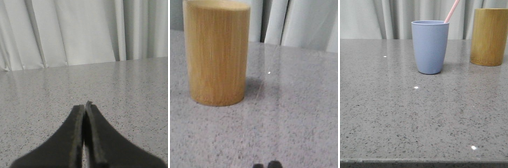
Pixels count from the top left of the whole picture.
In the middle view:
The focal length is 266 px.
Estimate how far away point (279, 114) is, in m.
0.360
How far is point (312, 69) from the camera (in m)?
0.533
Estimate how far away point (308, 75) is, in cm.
50.4
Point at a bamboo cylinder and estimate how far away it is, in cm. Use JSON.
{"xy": [216, 51], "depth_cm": 32.2}
